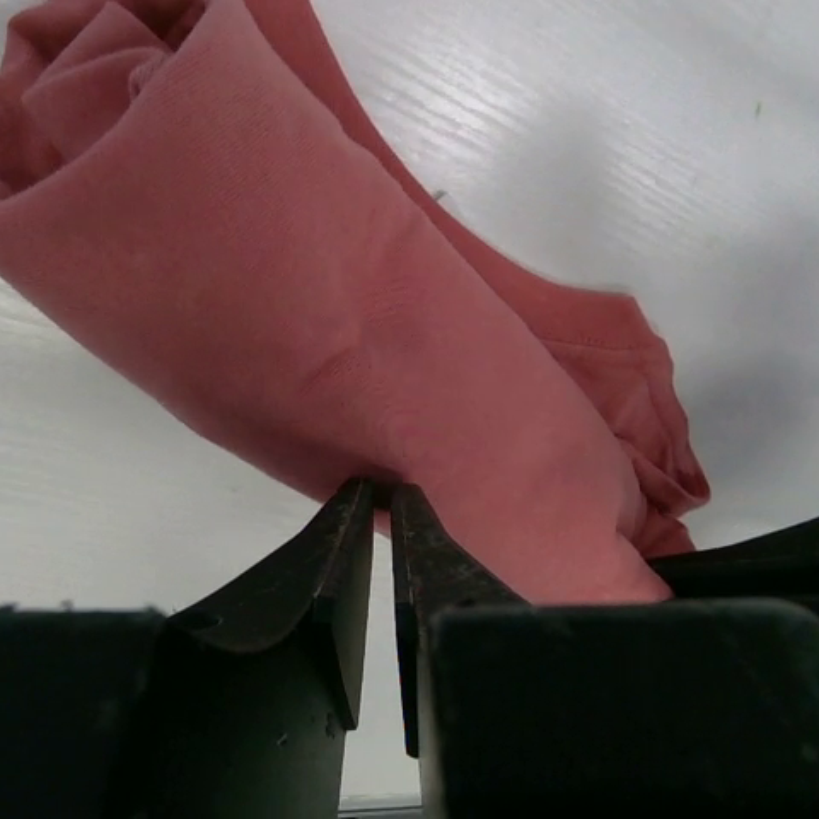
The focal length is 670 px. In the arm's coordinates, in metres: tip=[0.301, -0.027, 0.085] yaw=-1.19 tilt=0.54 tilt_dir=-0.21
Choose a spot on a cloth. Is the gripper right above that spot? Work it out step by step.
Cloth: pixel (188, 191)
Where the gripper would land: (365, 463)
Offset right in the picture ~ -0.031 m
Offset up in the picture ~ 0.064 m
Picture right, in the arm's axes = (cos(yaw), sin(yaw)) = (cos(-1.19), sin(-1.19)) = (0.372, -0.928)
Picture up, in the arm's axes = (-sin(yaw), cos(yaw)) = (0.928, 0.372)
Move = offset right * picture right + offset up * picture up = -0.031 * (0.372, -0.928) + 0.064 * (0.928, 0.372) = (0.048, 0.053) m
Goal = tip + move = (0.301, -0.027) + (0.048, 0.053) = (0.349, 0.026) m
Length of the move = sqrt(0.048**2 + 0.053**2) = 0.072 m
Lined up (within 0.02 m)? 0.072 >= 0.02, so no
